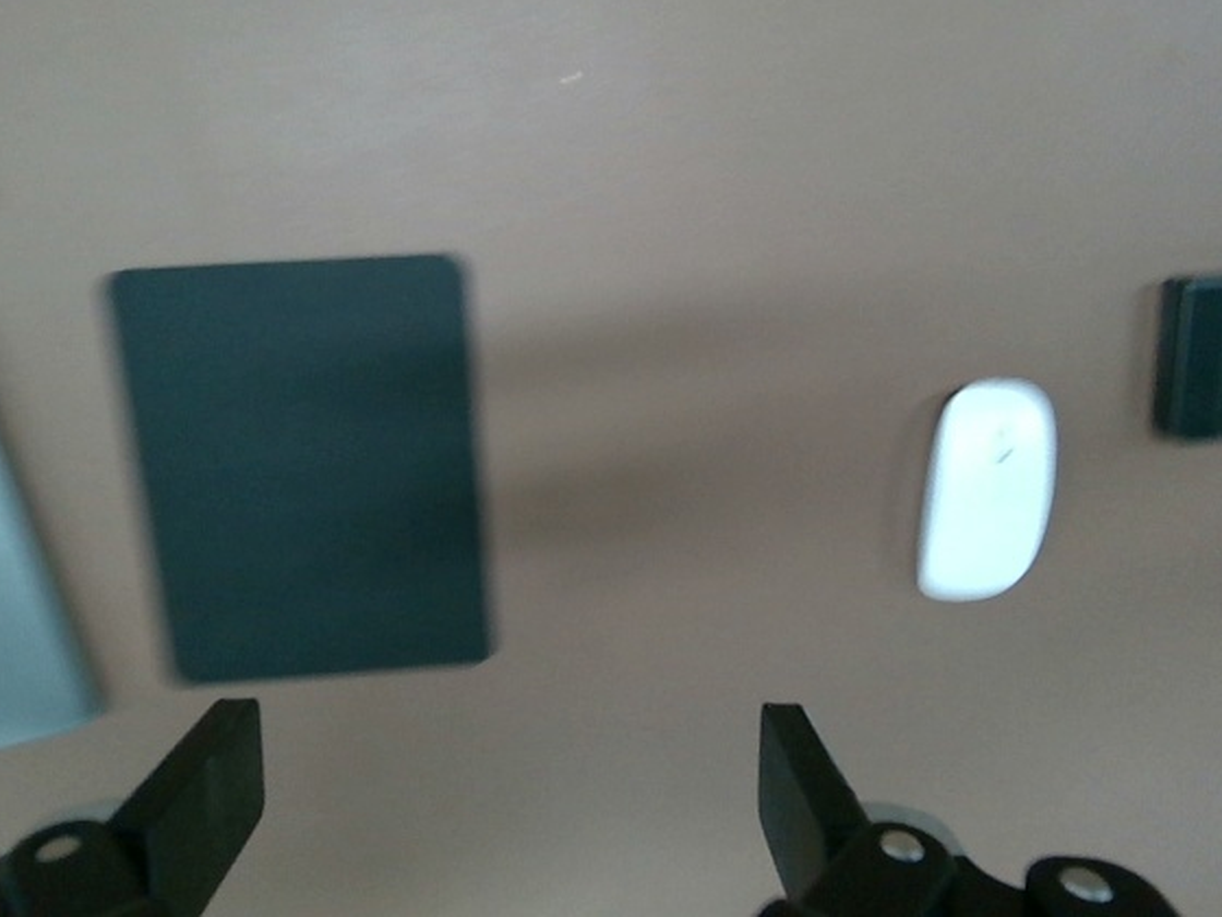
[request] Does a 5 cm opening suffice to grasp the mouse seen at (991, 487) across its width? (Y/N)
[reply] N.
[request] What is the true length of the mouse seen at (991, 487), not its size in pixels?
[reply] 11.6 cm.
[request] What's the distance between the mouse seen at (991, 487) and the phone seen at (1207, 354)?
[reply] 12.7 cm.
